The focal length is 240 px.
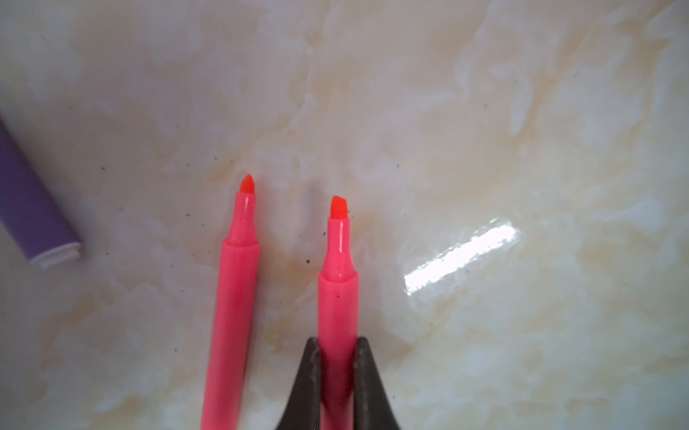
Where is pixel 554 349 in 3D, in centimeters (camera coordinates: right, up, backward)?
(9.6, -5.5, -10.6)

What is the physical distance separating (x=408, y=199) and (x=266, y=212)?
2.41 inches

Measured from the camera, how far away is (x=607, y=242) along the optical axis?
0.10 m

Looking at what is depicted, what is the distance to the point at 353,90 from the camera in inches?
3.87

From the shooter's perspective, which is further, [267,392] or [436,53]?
[267,392]

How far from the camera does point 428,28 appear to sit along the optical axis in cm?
9.4

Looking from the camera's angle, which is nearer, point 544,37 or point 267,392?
point 544,37

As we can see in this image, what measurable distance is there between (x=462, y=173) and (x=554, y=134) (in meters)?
0.04

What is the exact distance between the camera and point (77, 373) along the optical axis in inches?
4.70

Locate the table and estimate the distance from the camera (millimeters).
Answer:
(484,111), 97 millimeters

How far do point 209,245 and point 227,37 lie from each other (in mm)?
82

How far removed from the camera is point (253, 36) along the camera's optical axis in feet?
0.32

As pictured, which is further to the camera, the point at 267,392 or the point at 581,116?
the point at 267,392

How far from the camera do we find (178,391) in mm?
118

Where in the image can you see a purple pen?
[33,212]

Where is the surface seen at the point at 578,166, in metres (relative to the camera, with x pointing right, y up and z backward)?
(0.098, 0.018, -0.097)

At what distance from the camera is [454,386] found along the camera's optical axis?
0.11 m

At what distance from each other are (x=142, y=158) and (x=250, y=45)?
65mm

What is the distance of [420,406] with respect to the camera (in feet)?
0.37
